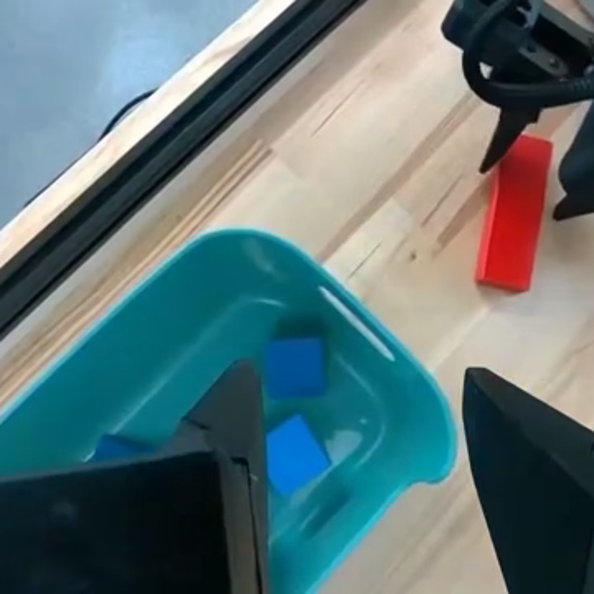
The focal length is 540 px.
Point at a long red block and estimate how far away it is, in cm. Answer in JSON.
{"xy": [510, 230], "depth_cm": 30.6}
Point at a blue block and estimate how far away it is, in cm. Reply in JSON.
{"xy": [297, 461], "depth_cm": 26.1}
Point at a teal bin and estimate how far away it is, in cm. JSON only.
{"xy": [238, 294], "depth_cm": 29.0}
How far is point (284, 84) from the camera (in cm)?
31.9
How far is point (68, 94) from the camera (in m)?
1.188
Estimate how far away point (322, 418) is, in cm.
29.5
